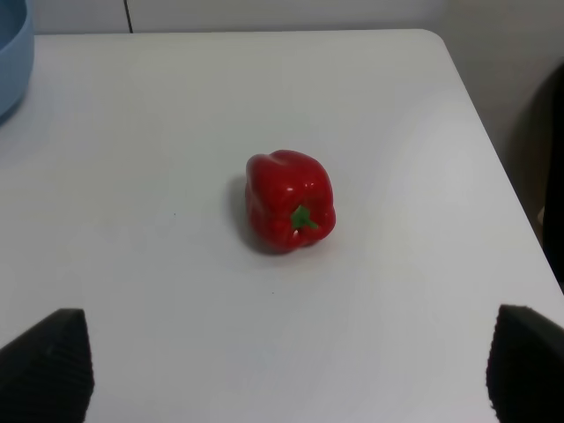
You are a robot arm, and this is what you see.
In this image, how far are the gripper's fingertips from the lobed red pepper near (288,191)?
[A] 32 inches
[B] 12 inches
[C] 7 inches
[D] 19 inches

[B]

